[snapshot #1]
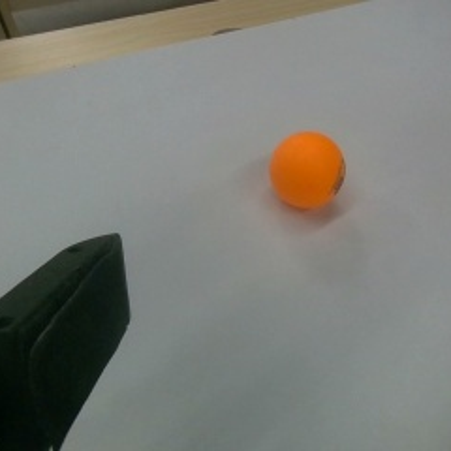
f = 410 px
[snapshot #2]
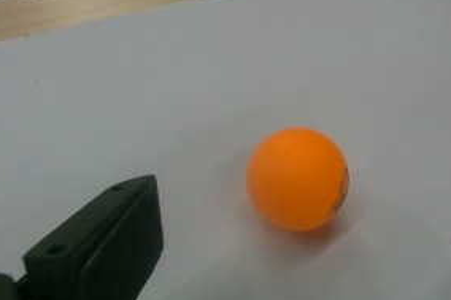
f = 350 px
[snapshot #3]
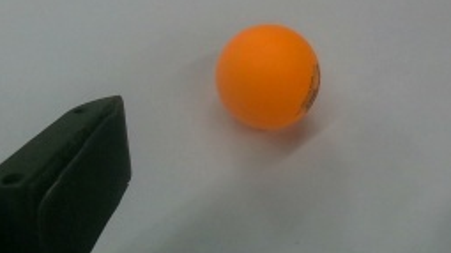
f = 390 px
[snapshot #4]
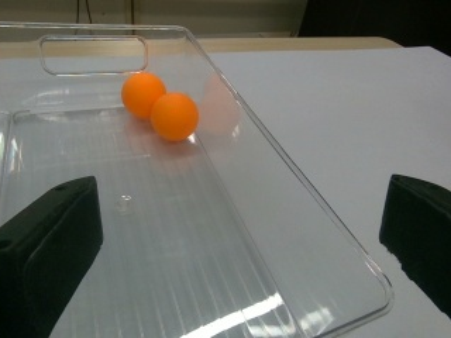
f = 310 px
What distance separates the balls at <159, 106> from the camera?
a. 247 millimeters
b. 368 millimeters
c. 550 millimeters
a. 247 millimeters
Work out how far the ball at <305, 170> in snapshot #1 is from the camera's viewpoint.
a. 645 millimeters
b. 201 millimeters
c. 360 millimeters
b. 201 millimeters
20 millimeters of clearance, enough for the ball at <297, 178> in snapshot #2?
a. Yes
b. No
b. No
